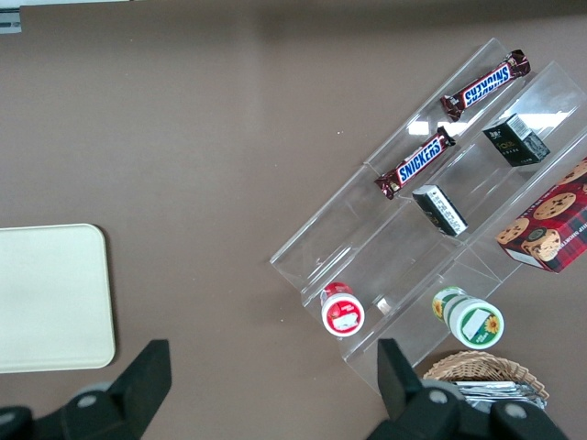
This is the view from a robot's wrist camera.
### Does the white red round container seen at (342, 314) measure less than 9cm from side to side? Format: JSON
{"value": true}

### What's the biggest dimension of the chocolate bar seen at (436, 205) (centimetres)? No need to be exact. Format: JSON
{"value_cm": 8}

